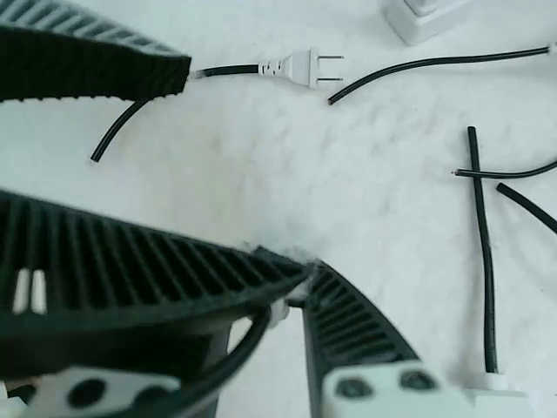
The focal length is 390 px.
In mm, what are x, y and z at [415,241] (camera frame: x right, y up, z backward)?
(70, -18, -214)

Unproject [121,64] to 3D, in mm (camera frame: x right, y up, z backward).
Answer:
(-39, 34, -92)

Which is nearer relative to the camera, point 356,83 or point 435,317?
point 435,317

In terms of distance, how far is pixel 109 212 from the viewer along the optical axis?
227mm

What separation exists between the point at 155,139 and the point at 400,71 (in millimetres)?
160

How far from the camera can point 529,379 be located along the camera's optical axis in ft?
0.618

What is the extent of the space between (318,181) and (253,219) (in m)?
0.044

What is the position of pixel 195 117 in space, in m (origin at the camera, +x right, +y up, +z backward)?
(-0.057, 0.057, -0.244)

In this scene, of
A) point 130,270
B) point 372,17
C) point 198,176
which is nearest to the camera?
point 130,270

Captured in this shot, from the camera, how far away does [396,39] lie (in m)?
0.258

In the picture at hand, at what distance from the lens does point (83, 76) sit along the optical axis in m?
0.090

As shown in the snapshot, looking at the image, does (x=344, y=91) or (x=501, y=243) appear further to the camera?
(x=344, y=91)

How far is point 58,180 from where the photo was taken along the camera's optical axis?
0.235 m

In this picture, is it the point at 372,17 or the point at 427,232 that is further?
the point at 372,17

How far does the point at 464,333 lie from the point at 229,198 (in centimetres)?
14.4

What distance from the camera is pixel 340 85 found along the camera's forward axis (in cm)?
25.0

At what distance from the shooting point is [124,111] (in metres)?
0.247

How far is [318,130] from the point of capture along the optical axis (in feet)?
0.789

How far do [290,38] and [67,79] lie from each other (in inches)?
7.81

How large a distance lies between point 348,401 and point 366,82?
21.1 cm

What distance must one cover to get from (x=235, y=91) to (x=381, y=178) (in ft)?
0.350

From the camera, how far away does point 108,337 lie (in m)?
0.065

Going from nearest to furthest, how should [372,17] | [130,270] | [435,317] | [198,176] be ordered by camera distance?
[130,270] → [435,317] → [198,176] → [372,17]
